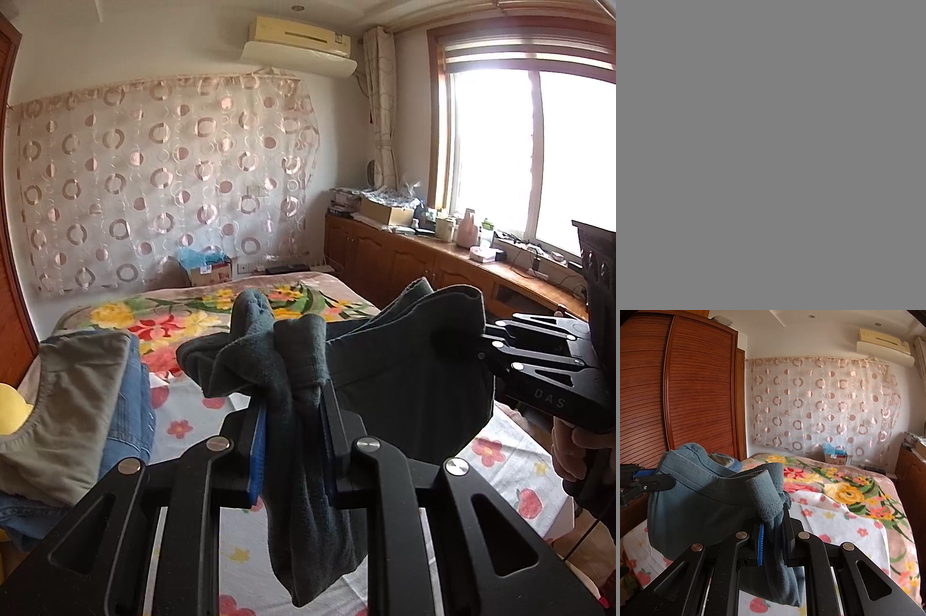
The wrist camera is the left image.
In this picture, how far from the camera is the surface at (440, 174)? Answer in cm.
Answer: 170 centimeters
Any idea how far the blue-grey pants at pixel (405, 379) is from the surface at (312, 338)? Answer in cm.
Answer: 7 centimeters
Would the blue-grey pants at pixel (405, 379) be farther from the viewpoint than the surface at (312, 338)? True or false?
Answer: True
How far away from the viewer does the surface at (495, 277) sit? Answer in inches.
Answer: 46 inches
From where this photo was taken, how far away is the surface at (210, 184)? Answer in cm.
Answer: 180 centimeters
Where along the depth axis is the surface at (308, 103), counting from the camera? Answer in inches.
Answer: 72 inches
